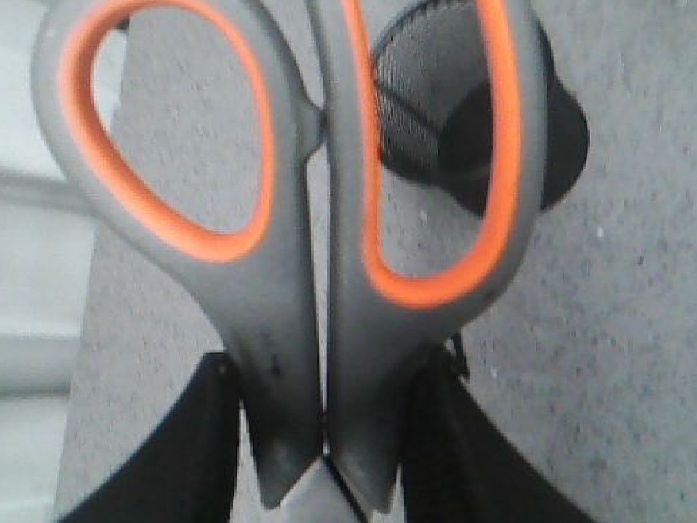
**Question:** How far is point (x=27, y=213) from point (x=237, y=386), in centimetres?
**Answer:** 44.2 centimetres

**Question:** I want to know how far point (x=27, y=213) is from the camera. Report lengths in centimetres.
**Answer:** 49.1 centimetres

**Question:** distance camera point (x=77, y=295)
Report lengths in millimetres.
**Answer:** 518 millimetres

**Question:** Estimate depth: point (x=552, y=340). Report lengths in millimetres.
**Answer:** 363 millimetres

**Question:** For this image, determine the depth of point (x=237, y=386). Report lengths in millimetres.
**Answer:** 105 millimetres

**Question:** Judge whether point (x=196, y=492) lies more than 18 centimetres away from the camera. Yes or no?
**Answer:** no

